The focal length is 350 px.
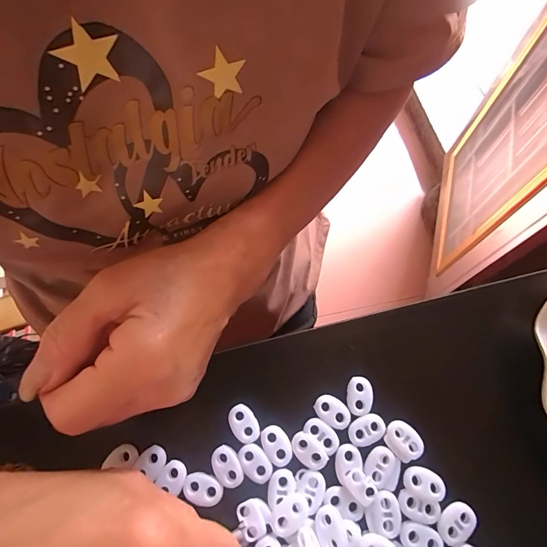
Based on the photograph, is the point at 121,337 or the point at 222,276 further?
the point at 222,276

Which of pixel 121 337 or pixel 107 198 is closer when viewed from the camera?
pixel 121 337

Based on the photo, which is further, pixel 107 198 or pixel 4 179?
pixel 107 198

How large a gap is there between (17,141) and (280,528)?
0.23 meters

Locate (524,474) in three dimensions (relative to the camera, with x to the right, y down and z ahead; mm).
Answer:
(172, 138, 238)

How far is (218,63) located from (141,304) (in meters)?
0.12

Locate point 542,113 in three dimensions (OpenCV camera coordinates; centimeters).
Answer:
(47.3, -28.3, 61.4)

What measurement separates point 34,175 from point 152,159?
5.5cm

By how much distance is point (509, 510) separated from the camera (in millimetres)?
236

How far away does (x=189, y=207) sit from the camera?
0.21 m

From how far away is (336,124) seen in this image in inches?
10.01

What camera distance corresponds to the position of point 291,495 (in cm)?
19.4

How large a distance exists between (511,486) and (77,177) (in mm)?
336

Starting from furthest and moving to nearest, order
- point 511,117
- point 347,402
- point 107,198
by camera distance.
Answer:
1. point 511,117
2. point 347,402
3. point 107,198

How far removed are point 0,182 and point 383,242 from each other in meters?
1.14

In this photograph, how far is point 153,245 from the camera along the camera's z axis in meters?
0.23

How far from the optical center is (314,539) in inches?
7.21

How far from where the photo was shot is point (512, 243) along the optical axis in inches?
24.02

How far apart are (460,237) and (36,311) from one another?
0.81m

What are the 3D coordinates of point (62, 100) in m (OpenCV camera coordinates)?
(-0.095, -0.078, 0.158)

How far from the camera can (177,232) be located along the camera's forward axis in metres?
0.23

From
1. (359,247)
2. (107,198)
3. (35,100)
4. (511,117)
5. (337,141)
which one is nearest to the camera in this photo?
(35,100)

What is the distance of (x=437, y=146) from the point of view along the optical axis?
1.13m
